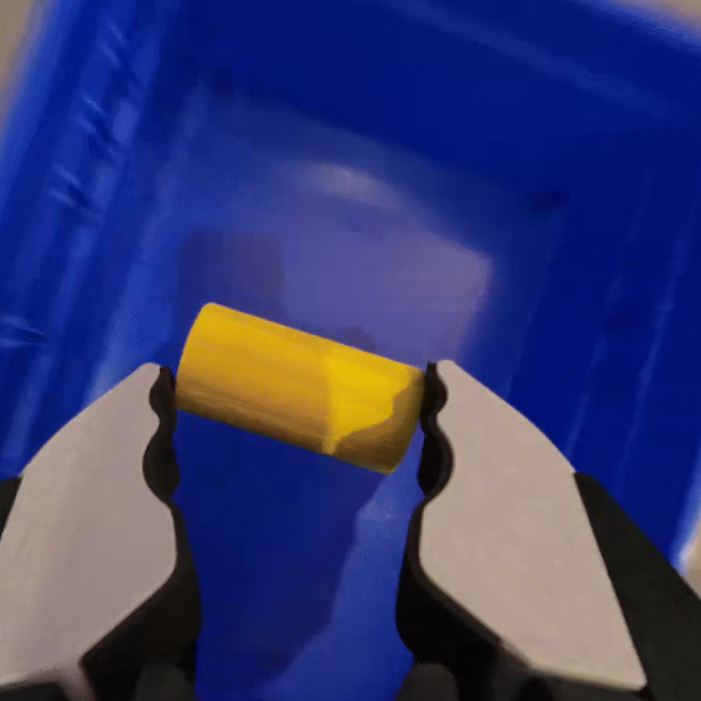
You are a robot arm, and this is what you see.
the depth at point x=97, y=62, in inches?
6 inches.

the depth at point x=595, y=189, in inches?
10 inches.

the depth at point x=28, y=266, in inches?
6 inches.

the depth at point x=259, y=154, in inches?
10 inches.

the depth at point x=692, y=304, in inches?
7 inches.

